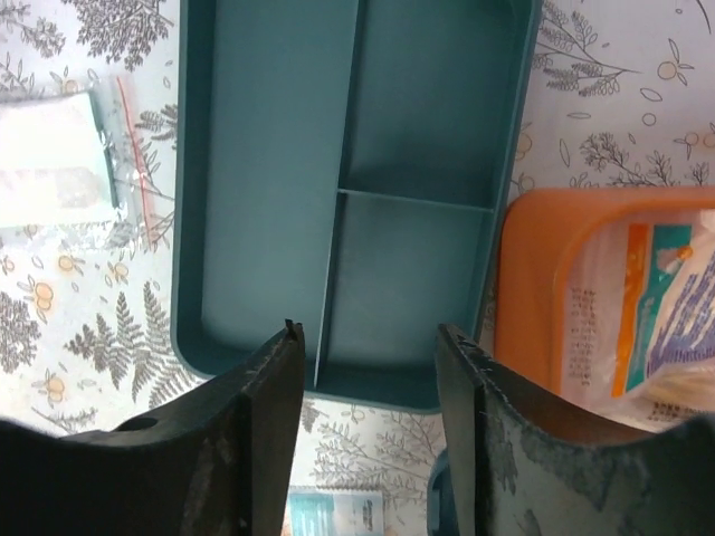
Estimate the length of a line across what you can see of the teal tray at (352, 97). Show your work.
Real size ≈ 15.5 cm
Edges: (176, 195), (504, 206)
Size in the image = √((504 - 176)² + (206 - 195)²) = 328 px
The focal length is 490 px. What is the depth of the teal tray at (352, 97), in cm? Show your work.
Depth = focal length · real size / size in the image = 490 · 15.5 / 328 = 23.2 cm
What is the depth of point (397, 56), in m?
0.234
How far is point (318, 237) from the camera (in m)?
0.259
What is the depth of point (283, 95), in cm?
24.3
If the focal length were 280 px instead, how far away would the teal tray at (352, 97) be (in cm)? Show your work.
Depth = focal length · real size / size in the image = 280 · 15.5 / 328 = 13.2 cm
